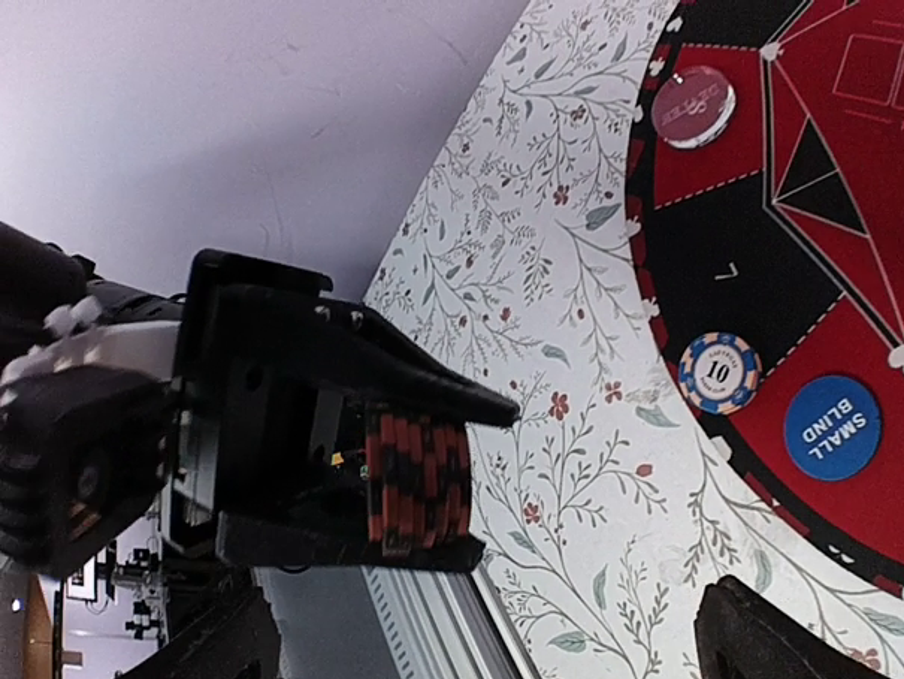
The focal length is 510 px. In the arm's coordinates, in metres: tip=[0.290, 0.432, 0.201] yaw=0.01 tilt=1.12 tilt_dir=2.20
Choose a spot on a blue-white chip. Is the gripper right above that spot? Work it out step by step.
Blue-white chip: at (719, 373)
Going straight down, the gripper lands at: (784, 552)
Error right in the image ≈ -0.013 m
Error up in the image ≈ 0.091 m
Image right, in the arm's axes = (cos(yaw), sin(yaw)) = (cos(0.01), sin(0.01)) = (1.000, 0.010)
Image up, in the arm's axes = (-sin(yaw), cos(yaw)) = (-0.010, 1.000)
Move = error right × image right + error up × image up = -0.013 × (1.000, 0.010) + 0.091 × (-0.010, 1.000) = (-0.014, 0.091) m
Target = tip + move = (0.290, 0.432) + (-0.014, 0.091) = (0.276, 0.523) m
Length of the move = √((-0.014)² + 0.091²) = 0.092 m
Lined up (within 0.02 m)? 0.092 ≥ 0.02, so no
